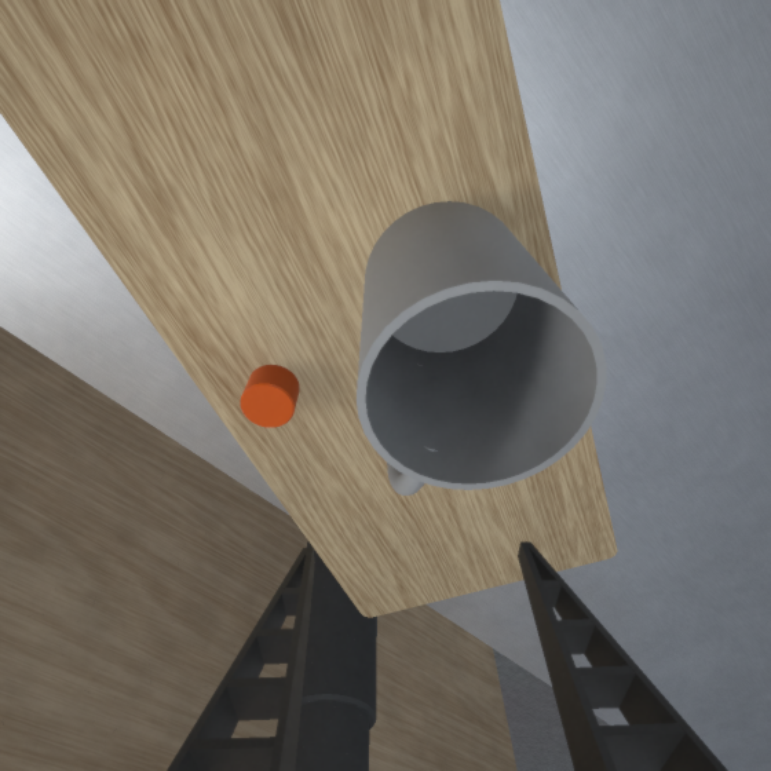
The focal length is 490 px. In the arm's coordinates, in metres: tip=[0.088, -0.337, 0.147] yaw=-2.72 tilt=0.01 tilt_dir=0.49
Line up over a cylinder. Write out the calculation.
Cylinder: pixel (270, 395)
Spot straight below the gripper: (399, 338)
Offset right in the image ~ -0.070 m
Offset up in the image ~ -0.024 m
Image right, in the arm's axes = (cos(yaw), sin(yaw)) = (cos(-2.72), sin(-2.72)) = (-0.912, -0.409)
Image up, in the arm's axes = (-sin(yaw), cos(yaw)) = (0.409, -0.912)
Move = offset right * image right + offset up * image up = -0.070 * (-0.912, -0.409) + (-0.024) * (0.409, -0.912) = (0.054, 0.051) m
Goal = tip + move = (0.088, -0.337) + (0.054, 0.051) = (0.142, -0.286) m
Distance to move = sqrt(0.054**2 + 0.051**2) = 0.074 m
Lined up to begin with (within 0.02 m)? 0.074 >= 0.02, so no
